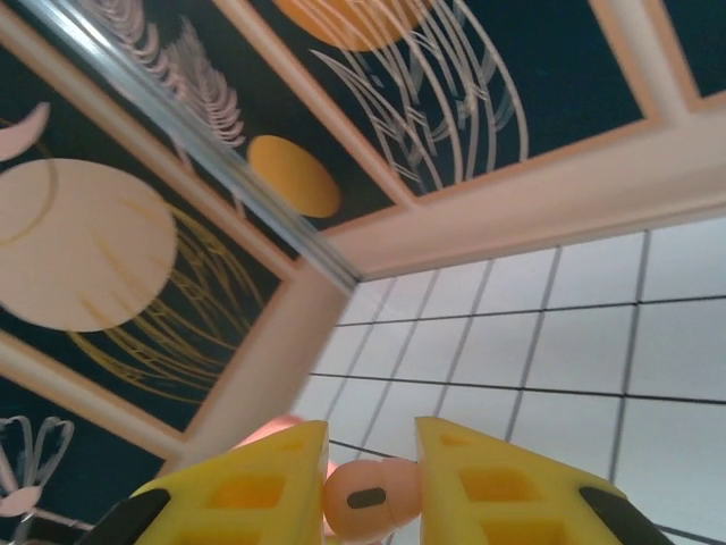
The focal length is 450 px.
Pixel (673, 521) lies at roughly 0.312 m from the camera.
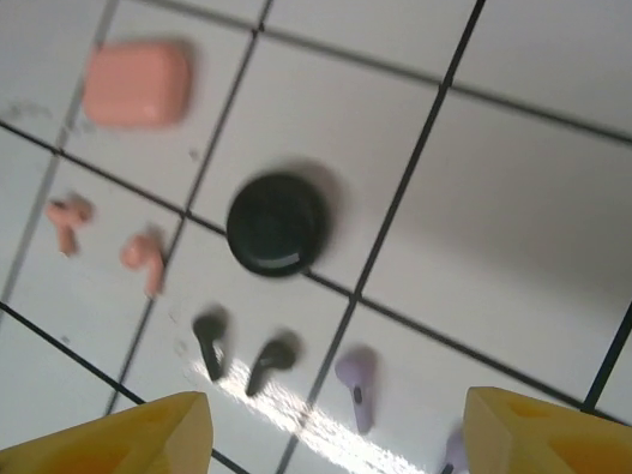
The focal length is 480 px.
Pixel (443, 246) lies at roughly 0.199 m from the camera.
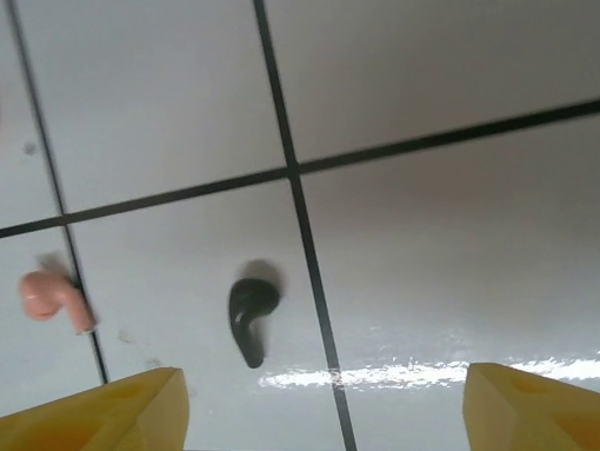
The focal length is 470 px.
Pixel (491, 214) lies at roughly 0.131 m from the camera.
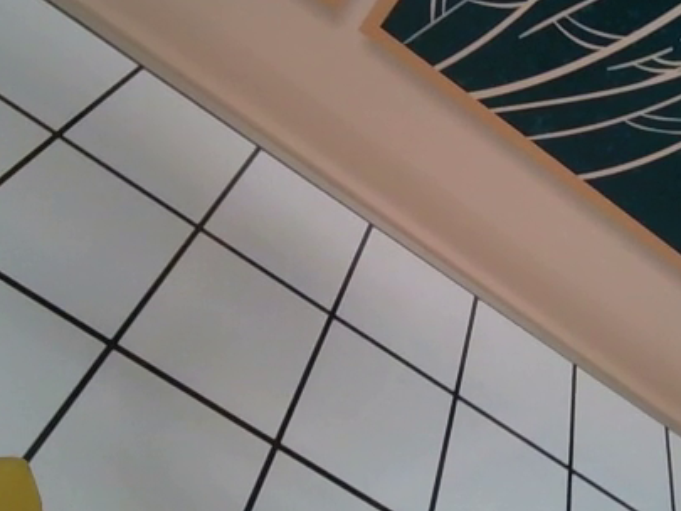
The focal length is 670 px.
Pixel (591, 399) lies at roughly 0.512 m from the camera.
